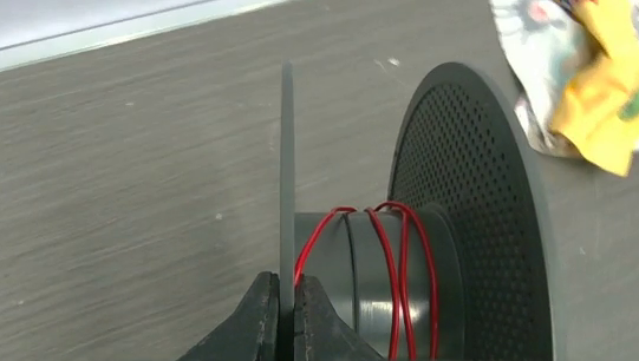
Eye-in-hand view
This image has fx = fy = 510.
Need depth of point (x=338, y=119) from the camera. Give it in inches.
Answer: 21.3 inches.
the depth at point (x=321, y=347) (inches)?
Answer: 3.4 inches.
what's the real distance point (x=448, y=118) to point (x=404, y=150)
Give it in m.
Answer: 0.044 meters.
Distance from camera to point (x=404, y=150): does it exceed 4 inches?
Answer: Yes.
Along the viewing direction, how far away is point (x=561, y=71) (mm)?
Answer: 591 millimeters.
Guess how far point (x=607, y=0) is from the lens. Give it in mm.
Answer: 611 millimeters.
